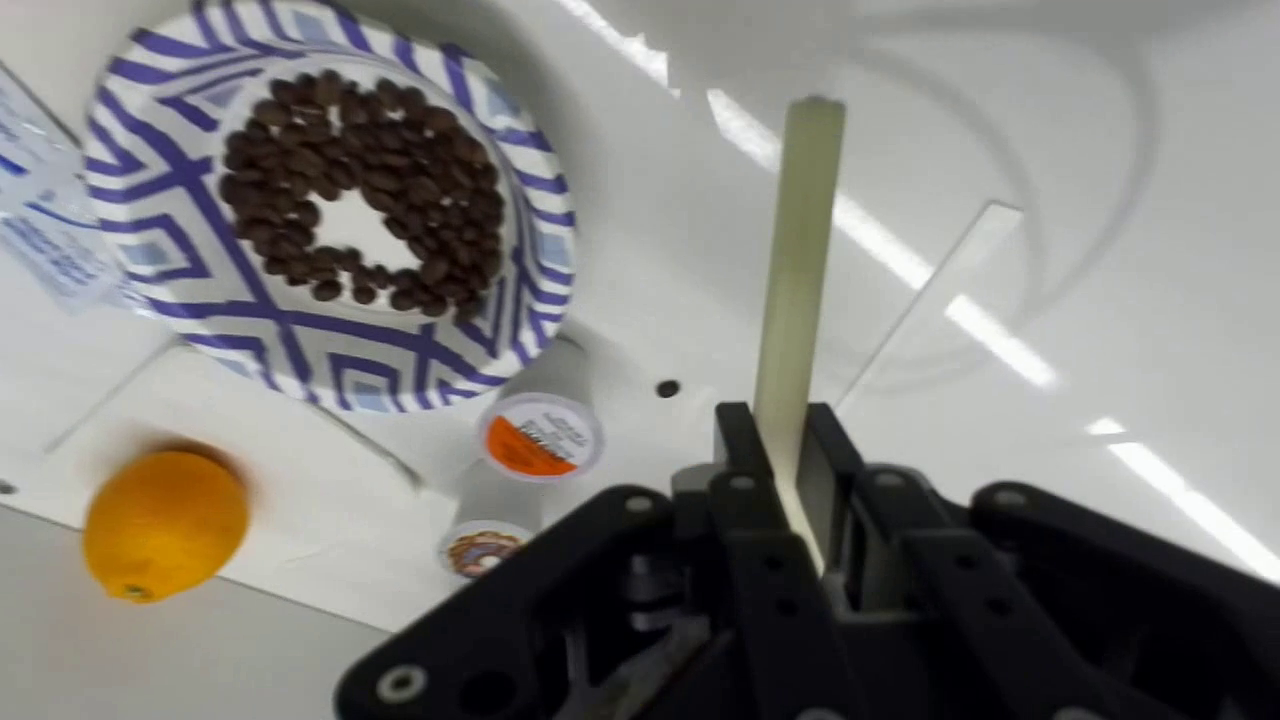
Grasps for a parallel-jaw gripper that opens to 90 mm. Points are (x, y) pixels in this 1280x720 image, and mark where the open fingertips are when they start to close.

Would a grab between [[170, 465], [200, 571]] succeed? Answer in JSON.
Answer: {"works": true}

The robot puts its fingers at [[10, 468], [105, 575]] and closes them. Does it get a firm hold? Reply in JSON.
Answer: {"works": false, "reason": "misses"}

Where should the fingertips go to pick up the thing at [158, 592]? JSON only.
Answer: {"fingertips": [[65, 516], [266, 544]]}

